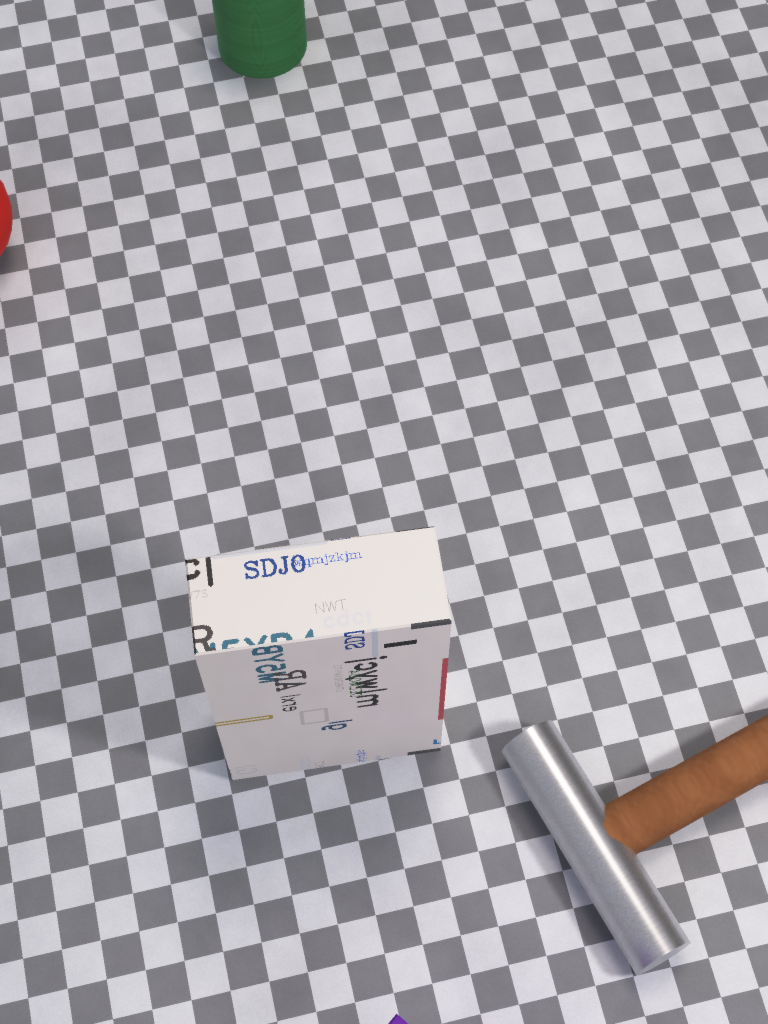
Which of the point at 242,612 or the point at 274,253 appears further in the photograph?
the point at 274,253

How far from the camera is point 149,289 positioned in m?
0.840

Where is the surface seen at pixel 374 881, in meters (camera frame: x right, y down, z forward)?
(-0.004, 0.161, 0.704)

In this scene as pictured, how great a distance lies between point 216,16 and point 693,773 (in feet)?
1.564

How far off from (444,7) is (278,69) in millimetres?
105

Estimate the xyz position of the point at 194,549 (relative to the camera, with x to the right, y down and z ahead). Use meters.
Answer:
(-0.091, 0.018, 0.775)

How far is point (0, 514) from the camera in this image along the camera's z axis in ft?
2.570

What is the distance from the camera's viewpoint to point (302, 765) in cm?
71.9

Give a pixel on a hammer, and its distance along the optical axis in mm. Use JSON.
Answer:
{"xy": [632, 825], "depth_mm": 689}

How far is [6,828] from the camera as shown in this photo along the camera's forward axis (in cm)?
71.5

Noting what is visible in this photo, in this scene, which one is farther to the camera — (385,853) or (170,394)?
(170,394)

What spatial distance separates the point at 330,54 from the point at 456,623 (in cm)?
35.0

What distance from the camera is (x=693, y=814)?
697 millimetres

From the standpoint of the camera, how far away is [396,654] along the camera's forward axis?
0.613 metres

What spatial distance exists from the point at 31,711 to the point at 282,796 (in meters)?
0.122

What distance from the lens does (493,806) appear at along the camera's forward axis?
2.358ft

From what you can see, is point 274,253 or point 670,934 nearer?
point 670,934

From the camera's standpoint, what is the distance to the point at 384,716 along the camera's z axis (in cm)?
67.6
